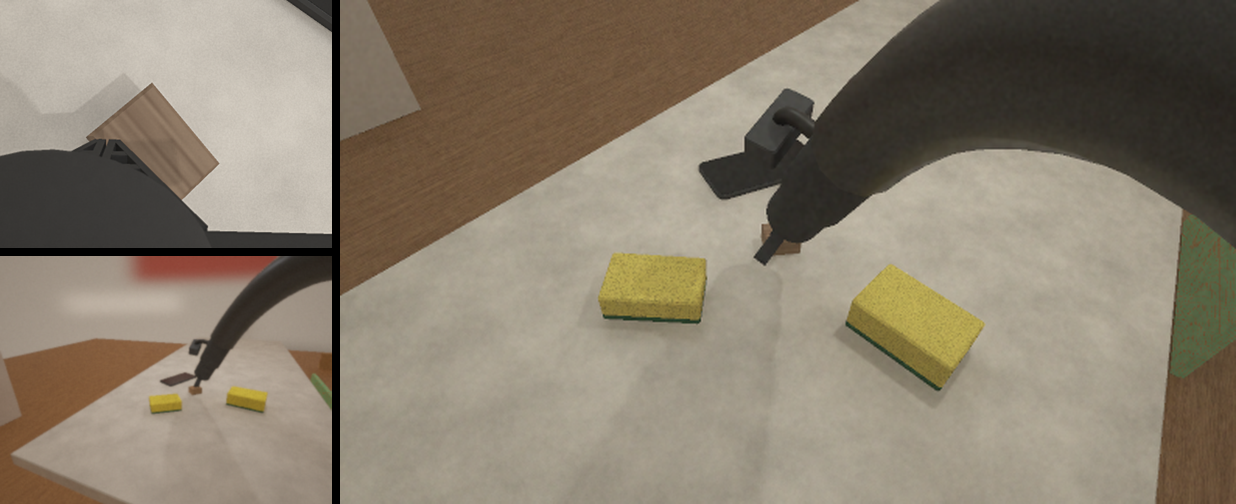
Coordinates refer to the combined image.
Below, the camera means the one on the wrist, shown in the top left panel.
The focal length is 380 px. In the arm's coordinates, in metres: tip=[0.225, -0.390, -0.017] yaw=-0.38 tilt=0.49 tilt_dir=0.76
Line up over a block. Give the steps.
Block: pixel (159, 140)
Where the gripper would land: (105, 154)
Offset right in the image ~ 0.018 m
Offset up in the image ~ 0.005 m
Image right, in the arm's axes = (cos(yaw), sin(yaw)) = (cos(-0.38), sin(-0.38)) = (0.929, -0.371)
Image up, in the arm's axes = (-sin(yaw), cos(yaw)) = (0.371, 0.929)
Move = offset right * image right + offset up * image up = 0.018 * (0.929, -0.371) + 0.005 * (0.371, 0.929) = (0.019, -0.002) m
New position = tip + move = (0.225, -0.390) + (0.019, -0.002) = (0.244, -0.392) m
Length of the move = sqrt(0.019**2 + (-0.002)**2) = 0.019 m
Already lined up (within 0.02 m)? 0.019 < 0.02, so yes
